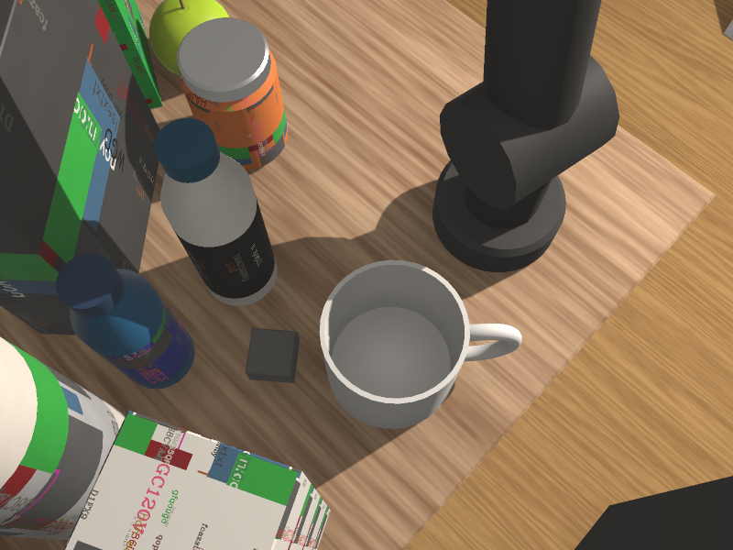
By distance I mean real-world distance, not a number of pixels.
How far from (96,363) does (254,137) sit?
0.19 meters

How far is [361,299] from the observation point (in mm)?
459

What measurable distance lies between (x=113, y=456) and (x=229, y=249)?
6.95 inches

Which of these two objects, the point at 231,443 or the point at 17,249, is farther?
the point at 231,443

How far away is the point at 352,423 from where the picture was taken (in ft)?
1.51

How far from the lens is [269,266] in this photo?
0.47 metres

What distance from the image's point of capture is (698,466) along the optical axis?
1.30 meters

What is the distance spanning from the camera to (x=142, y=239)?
1.660 ft

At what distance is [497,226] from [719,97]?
140.3cm

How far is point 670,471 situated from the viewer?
1.30 meters

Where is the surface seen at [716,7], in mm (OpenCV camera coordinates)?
(852, -651, 1716)

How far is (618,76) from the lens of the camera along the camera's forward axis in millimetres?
1639

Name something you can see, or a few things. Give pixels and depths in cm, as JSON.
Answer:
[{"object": "jar", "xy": [235, 89], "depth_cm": 44.4}, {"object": "block", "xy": [272, 355], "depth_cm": 45.7}]

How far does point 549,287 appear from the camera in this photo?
19.57 inches

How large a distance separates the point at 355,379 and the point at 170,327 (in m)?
0.12

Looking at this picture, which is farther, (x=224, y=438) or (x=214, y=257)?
(x=224, y=438)

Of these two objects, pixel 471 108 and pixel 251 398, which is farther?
pixel 251 398

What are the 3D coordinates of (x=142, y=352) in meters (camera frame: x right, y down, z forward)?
(-0.128, 0.044, 0.402)
